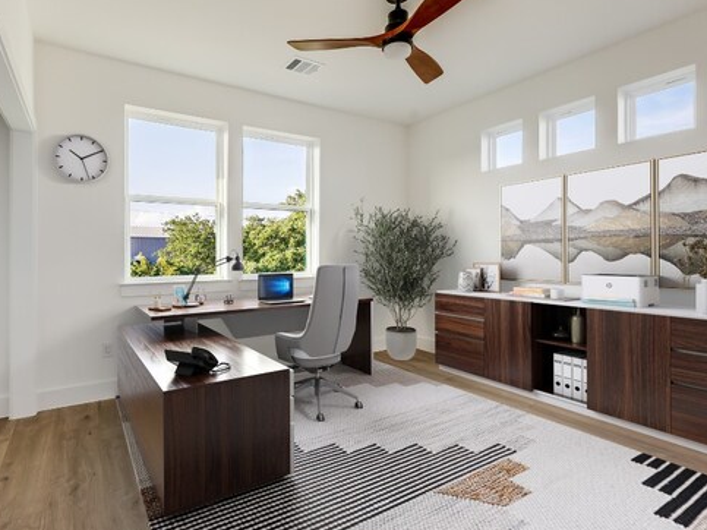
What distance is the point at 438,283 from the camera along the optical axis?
5130 millimetres

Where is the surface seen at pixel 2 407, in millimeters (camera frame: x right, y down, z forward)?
(-2651, 1076, 2836)

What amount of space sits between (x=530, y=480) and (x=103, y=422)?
111 inches

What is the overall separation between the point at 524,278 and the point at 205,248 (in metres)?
3.16

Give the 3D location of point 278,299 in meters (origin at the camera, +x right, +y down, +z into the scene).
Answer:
(-0.74, 0.33, 3.91)

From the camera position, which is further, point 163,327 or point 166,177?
point 166,177

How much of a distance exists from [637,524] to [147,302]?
3.54 metres

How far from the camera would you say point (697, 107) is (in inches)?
126

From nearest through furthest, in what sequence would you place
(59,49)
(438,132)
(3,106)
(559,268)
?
(3,106)
(59,49)
(559,268)
(438,132)

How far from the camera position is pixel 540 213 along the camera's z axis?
13.5ft

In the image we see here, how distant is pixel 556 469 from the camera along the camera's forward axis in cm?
248

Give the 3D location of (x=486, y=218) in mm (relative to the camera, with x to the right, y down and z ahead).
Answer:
(1404, -505, 4600)

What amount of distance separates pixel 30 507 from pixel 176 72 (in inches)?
136

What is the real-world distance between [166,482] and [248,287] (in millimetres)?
2491

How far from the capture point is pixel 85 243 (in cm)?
320

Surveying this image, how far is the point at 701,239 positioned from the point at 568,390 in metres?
1.43

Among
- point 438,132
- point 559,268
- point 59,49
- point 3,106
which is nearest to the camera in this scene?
point 3,106

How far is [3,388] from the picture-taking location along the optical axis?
2.85m

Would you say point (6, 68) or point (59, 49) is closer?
point (6, 68)

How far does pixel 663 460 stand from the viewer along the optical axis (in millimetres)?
2652

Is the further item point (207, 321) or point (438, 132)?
point (438, 132)

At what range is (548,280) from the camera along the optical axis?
4060mm

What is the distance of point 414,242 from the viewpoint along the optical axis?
4702 millimetres
